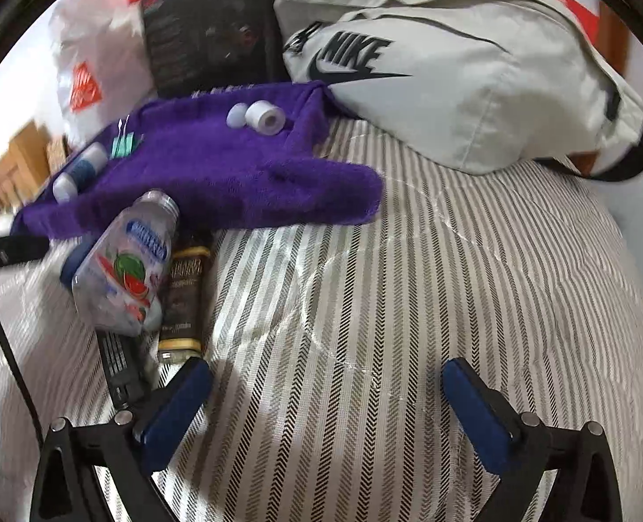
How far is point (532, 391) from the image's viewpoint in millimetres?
92

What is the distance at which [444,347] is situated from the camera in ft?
0.364

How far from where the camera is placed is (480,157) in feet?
0.623

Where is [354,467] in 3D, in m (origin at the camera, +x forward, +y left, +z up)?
(0.081, -0.012, -0.077)

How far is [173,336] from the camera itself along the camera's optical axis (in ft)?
0.352

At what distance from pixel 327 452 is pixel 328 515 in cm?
2.7

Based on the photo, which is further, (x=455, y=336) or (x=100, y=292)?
(x=455, y=336)

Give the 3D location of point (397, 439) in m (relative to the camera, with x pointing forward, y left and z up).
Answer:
(0.087, -0.030, -0.069)

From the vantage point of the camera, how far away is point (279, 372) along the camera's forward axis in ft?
0.352

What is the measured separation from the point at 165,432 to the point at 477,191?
0.241 meters

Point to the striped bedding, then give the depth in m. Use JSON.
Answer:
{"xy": [410, 313], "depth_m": 0.123}

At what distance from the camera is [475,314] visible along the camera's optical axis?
12.1 cm

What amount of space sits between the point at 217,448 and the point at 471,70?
0.857 ft

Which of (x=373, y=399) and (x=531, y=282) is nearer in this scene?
(x=373, y=399)

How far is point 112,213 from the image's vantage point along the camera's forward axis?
0.150 m

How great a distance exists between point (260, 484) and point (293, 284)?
95 mm

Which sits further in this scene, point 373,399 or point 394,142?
point 394,142

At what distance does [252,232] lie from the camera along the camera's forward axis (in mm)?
161
